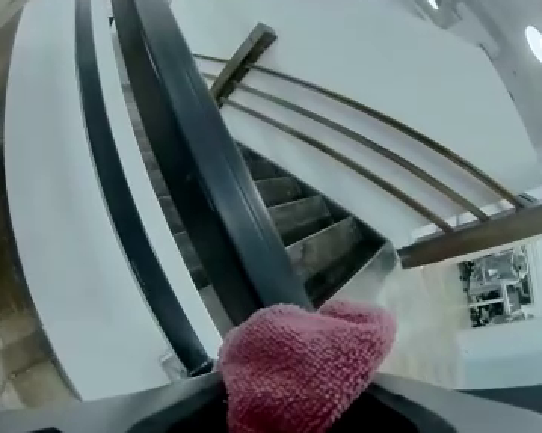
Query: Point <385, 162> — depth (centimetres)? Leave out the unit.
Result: 137
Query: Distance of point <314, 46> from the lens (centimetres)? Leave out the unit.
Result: 156
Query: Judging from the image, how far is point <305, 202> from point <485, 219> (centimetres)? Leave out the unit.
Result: 108
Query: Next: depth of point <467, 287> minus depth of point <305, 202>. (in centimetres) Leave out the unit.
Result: 178
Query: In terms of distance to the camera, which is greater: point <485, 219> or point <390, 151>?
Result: point <390, 151>
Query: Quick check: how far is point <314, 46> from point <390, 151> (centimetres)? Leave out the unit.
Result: 100
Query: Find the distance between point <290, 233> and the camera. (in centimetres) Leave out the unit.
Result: 125
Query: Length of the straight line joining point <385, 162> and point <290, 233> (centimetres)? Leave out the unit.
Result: 78
